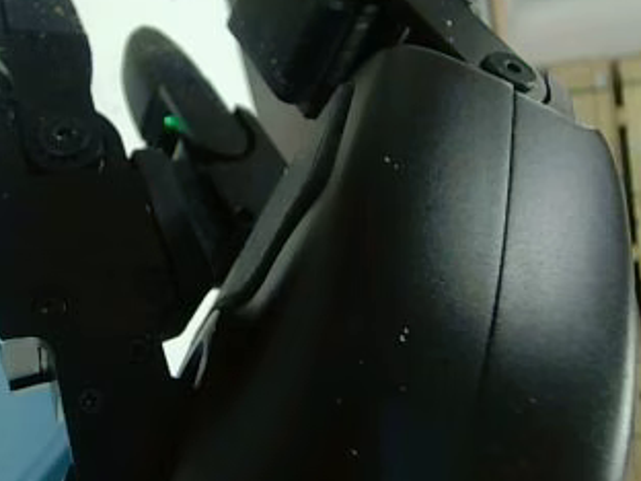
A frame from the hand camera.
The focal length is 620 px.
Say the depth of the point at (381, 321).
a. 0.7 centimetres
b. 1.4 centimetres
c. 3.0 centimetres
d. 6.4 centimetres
d.
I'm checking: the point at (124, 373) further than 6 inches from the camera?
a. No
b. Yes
a.
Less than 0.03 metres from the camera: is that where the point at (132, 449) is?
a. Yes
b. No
b.
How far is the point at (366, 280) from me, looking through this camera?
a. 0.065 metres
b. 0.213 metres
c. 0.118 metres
a.
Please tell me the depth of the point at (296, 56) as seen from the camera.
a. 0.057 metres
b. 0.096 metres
b.
